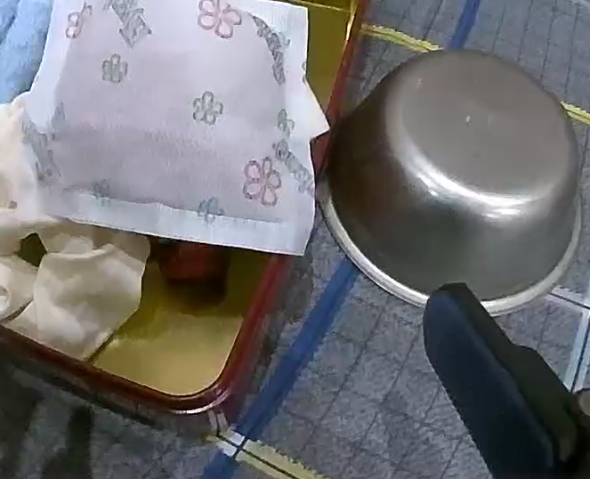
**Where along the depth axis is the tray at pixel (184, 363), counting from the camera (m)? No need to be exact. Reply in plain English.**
The range from the camera to the tray at pixel (184, 363) is 0.19 m.

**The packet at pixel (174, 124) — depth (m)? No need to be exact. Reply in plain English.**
The depth of the packet at pixel (174, 124) is 0.15 m.

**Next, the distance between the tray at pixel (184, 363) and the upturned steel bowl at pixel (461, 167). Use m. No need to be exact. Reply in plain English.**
As the crow flies, the tray at pixel (184, 363) to the upturned steel bowl at pixel (461, 167) is 0.12 m.

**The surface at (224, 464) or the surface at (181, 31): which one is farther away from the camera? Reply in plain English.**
Measured from the camera, the farther of the surface at (224, 464) and the surface at (181, 31) is the surface at (224, 464).

